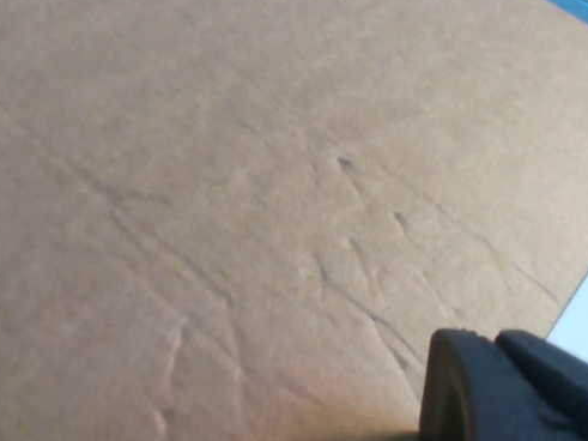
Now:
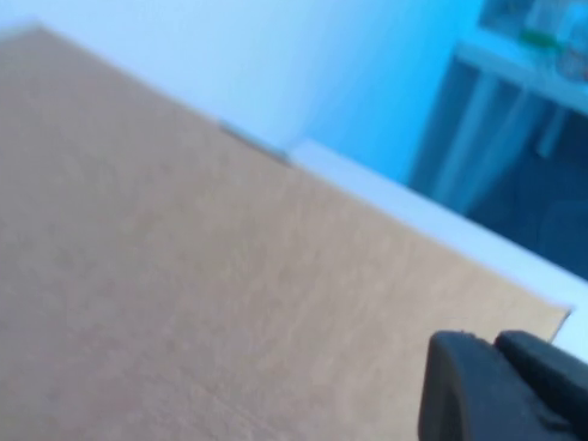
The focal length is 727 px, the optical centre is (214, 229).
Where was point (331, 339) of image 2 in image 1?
[440, 89]
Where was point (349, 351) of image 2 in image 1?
[466, 106]
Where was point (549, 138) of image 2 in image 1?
hidden
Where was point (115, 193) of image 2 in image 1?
out of view
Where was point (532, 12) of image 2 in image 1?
out of view
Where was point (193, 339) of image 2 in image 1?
[250, 60]
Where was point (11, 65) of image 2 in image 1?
out of view
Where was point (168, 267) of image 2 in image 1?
out of view
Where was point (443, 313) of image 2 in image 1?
[579, 82]
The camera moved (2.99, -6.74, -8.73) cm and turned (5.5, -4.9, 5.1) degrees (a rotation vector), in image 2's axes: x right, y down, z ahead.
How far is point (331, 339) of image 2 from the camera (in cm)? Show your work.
In image 1: (440, 89)
Lens distortion: small
Without the rotation = (440, 89) rotated by (-5.5, 4.9, -5.1) degrees = (495, 135)
Disparity in y = 135 − 339 = -204 px
Pixels from centre = 135 − 229 = -94 px
Depth = (focal length × move down − pixels from centre × move ahead) ÷ disparity = (727 × (-6.74) − (-94) × (-8.73)) ÷ (-204) = (-4899.98 − 820.62) ÷ (-204) = -5720.6 ÷ (-204) = 28.0 cm
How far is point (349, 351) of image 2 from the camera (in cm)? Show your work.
In image 1: (466, 106)
Lens distortion: small
Without the rotation = (466, 106) rotated by (-5.5, 4.9, -5.1) degrees = (525, 149)
Disparity in y = 149 − 351 = -202 px
Pixels from centre = 149 − 229 = -80 px
Depth = (focal length × move down − pixels from centre × move ahead) ÷ disparity = (727 × (-6.74) − (-80) × (-8.73)) ÷ (-202) = (-4899.98 − 698.4) ÷ (-202) = -5598.38 ÷ (-202) = 27.7 cm
